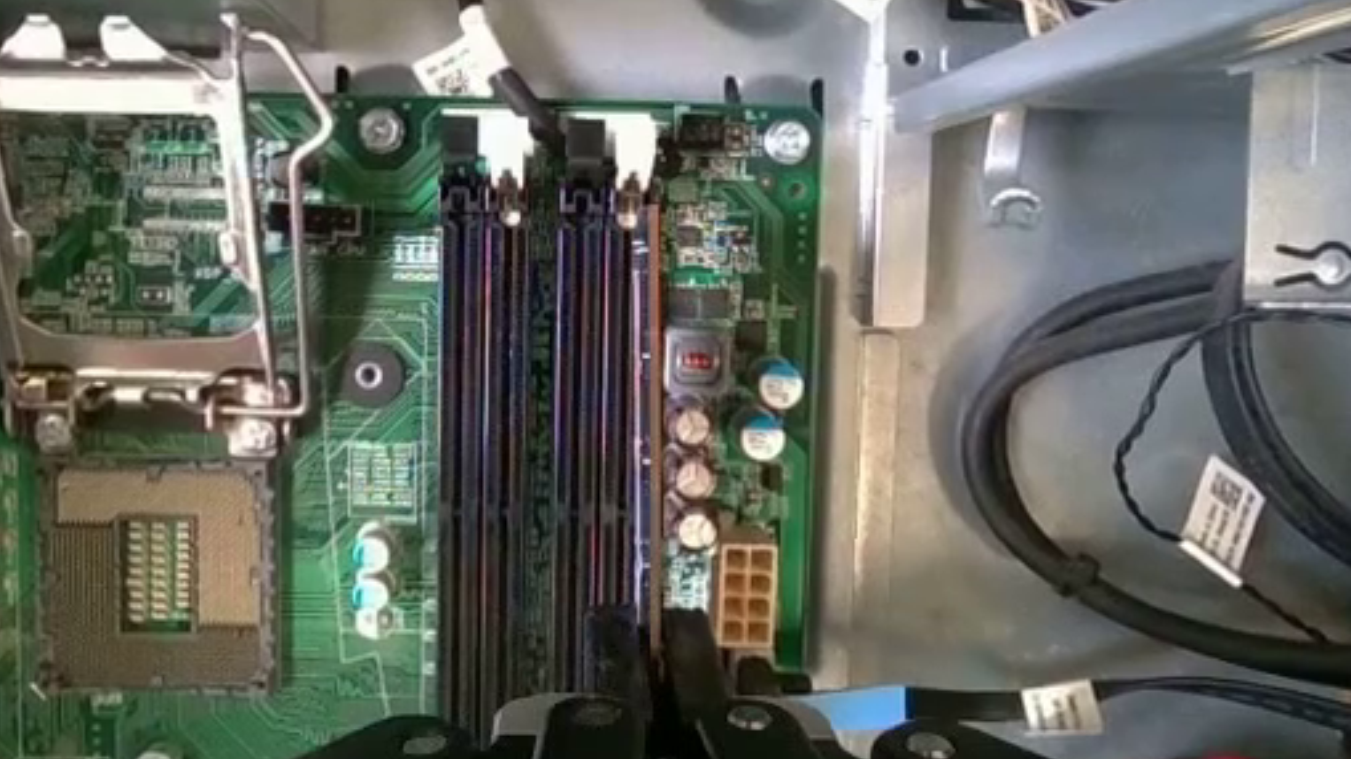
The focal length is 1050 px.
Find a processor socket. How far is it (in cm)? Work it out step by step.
Location: (155, 574)
Edge pixels: (43, 575), (272, 575)
Size in the image = 272 - 43 = 229 px
True size ~ 4.1 cm
Depth = focal length * true size / size in the image = 1050 * 4.1 / 229 = 18.8 cm
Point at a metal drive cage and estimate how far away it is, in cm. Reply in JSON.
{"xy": [1161, 41], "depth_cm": 10.8}
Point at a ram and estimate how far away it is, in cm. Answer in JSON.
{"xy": [648, 468], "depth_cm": 18.1}
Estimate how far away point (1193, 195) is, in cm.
20.4
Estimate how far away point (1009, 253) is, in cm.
20.6
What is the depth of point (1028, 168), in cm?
20.5
